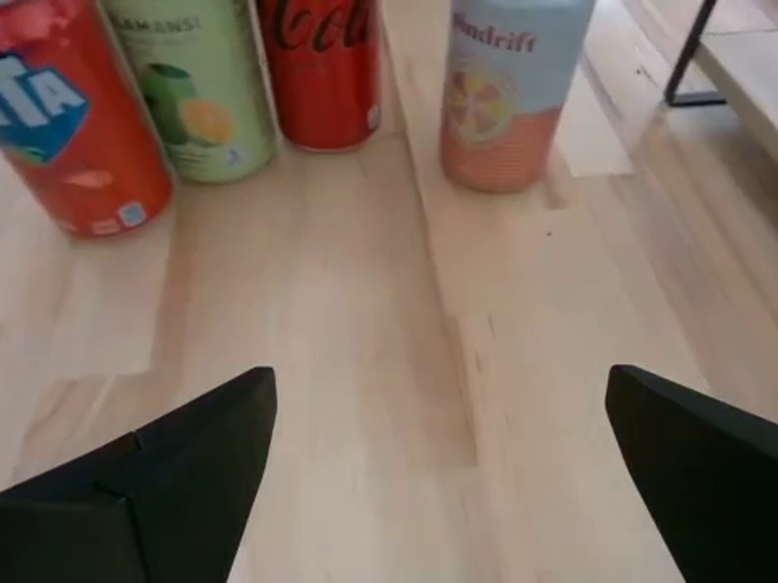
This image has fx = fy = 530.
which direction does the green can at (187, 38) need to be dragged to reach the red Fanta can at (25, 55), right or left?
left
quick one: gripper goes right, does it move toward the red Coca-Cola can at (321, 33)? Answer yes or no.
no
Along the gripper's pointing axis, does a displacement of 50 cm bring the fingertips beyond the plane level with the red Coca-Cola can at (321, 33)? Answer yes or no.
yes
